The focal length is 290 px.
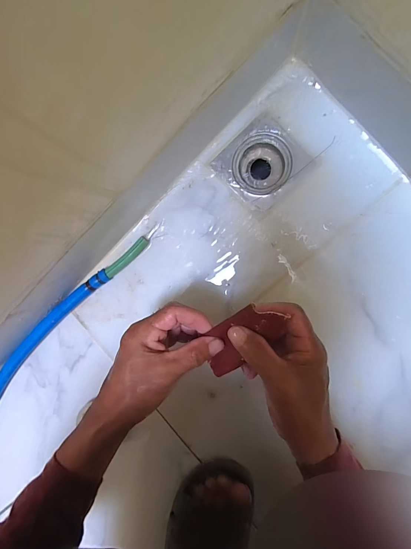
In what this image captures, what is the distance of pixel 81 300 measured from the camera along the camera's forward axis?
41.7 cm

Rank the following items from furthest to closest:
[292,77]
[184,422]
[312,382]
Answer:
[184,422]
[292,77]
[312,382]

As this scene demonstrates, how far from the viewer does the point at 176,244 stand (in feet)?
1.301

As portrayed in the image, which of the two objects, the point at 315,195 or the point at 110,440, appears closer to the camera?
the point at 110,440

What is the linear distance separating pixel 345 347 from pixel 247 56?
35.1 centimetres

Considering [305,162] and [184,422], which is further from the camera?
[184,422]

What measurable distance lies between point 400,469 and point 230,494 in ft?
0.723

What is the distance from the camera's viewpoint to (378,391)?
0.373 metres

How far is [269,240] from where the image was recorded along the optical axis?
38.1cm

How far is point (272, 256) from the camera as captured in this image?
38.0cm

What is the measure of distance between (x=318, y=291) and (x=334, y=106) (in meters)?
0.230

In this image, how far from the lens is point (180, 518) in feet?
1.287

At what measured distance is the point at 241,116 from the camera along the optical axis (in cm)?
37.2

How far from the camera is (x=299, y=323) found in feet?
0.906

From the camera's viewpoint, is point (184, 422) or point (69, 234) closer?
point (69, 234)

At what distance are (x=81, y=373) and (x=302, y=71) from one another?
504 mm

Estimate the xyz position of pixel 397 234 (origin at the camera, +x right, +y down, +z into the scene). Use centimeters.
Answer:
(23.4, -4.9, 35.3)

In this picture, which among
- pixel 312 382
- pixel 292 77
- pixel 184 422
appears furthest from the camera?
pixel 184 422

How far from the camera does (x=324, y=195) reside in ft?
1.201

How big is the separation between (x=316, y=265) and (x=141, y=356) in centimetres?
24.3

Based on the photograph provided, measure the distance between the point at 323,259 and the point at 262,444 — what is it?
266 millimetres

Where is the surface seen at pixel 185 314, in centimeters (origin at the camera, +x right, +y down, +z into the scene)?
(-2.0, 4.0, 28.6)

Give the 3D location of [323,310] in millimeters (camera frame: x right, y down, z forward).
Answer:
(154, 47, 378)
